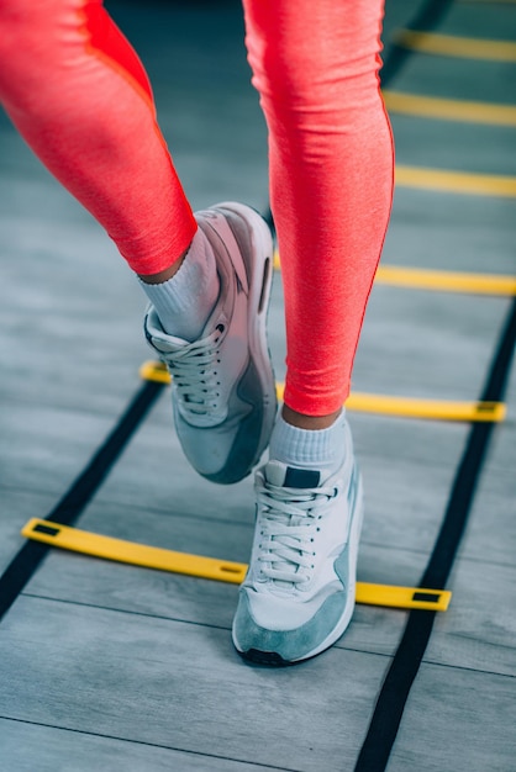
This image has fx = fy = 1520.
Where along the depth axis is the white sneaker @ (x=226, y=354), counting from the camera? No need to be exact.

1.4 m

What's the depth of the yellow ladder rung @ (x=210, y=566) in this frame? No need to be exact.

1.5 m

I'm curious how long the white sneaker @ (x=226, y=354) is. No need to be exact.

0.3 m

Do you know how wide the white sneaker @ (x=226, y=354) is? No need to be exact.

0.1 m

